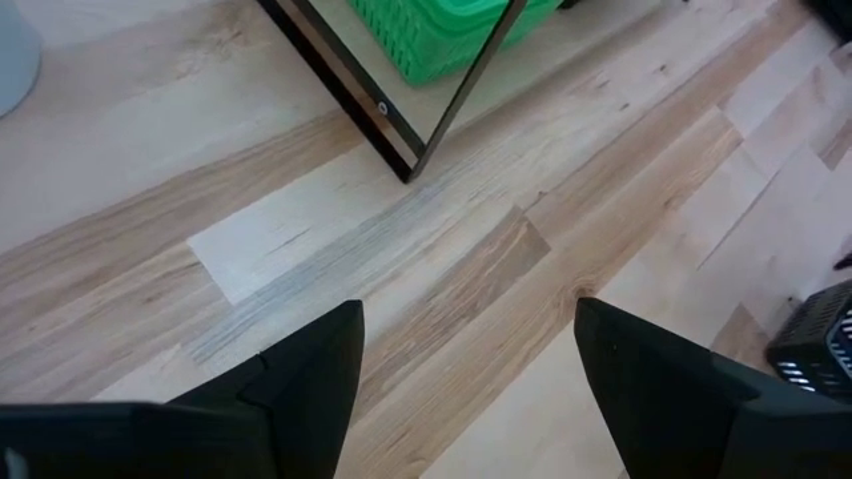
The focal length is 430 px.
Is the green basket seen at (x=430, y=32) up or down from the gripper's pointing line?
Move the gripper up.
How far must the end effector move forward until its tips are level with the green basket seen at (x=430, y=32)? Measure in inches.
About 4.8 in along the axis.
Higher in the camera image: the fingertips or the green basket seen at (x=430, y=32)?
The green basket seen at (x=430, y=32) is higher in the camera image.
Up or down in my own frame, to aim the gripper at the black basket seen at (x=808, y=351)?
The gripper should go down.
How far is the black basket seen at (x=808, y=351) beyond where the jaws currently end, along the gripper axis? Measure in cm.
16.3 cm forward.
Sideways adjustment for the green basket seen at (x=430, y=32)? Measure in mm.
10 mm left, more or less.
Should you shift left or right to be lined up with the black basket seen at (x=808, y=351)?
Right.
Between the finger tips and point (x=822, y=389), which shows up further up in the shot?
In the shot, the finger tips appear further up.
